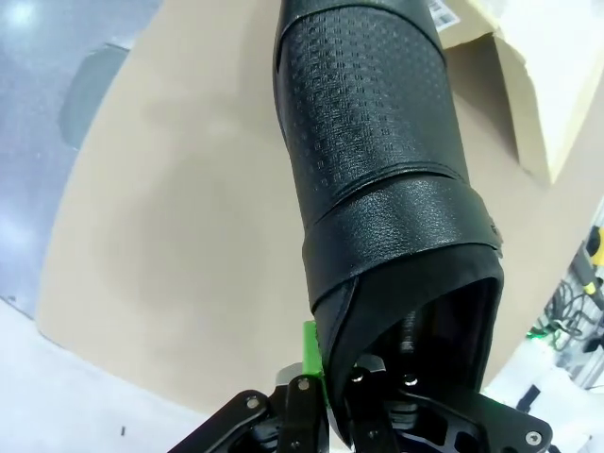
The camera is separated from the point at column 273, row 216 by 0.307 metres.
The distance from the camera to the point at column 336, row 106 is 0.106 metres.
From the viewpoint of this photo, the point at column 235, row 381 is 0.366 metres away.
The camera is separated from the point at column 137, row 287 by 0.305 metres.
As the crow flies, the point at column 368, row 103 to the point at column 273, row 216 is 0.210 metres.
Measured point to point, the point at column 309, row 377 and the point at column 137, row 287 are 0.262 metres apart.
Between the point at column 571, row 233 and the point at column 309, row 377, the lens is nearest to the point at column 309, row 377.
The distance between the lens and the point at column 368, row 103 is 0.104 metres.
